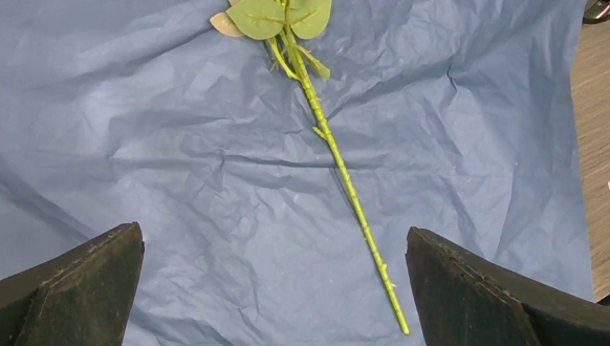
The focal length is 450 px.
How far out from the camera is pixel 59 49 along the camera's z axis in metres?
0.310

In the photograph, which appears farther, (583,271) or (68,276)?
(583,271)

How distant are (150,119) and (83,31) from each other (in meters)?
0.078

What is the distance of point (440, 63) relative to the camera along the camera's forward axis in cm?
39.0

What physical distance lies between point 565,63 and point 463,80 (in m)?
0.126

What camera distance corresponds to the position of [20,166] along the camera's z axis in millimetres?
295

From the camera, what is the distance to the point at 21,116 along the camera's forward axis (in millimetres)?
298

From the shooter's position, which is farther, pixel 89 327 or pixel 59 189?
pixel 59 189

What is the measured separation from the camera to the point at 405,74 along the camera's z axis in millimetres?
382

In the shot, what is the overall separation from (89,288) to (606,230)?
503mm

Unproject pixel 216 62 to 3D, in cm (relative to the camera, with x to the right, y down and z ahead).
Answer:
(-6.8, -8.5, 34.5)

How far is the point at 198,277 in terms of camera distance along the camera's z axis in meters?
0.326

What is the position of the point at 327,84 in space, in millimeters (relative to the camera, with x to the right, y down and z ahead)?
(18, -71, 367)

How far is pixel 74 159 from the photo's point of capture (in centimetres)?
30.7

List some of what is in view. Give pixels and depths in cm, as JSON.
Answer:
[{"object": "stem", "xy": [326, 131], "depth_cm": 36.0}, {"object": "paper", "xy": [99, 113], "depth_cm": 31.6}]

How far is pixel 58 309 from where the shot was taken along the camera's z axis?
0.089 m

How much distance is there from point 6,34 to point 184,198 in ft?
0.547

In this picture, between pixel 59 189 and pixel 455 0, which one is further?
pixel 455 0
